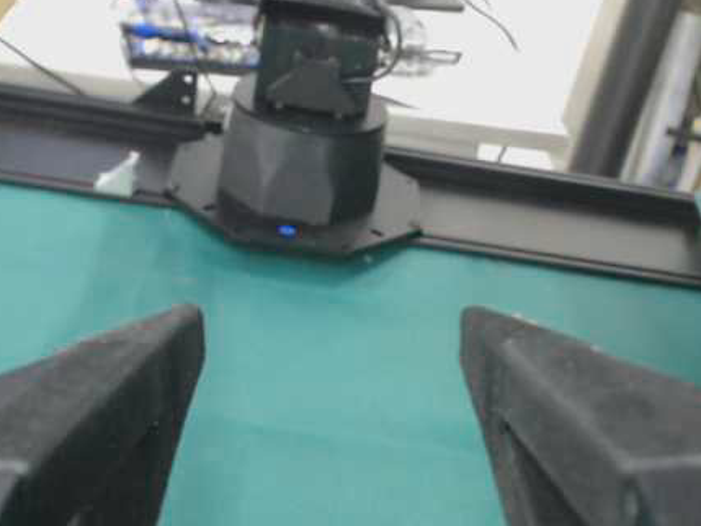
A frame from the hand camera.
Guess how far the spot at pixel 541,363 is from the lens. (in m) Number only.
0.120
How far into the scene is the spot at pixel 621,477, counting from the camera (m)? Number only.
0.093
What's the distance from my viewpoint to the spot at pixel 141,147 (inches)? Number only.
36.0
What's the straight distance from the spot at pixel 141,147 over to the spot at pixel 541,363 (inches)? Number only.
32.6
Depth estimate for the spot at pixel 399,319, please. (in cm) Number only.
74.2
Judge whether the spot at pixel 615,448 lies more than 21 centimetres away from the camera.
Nope
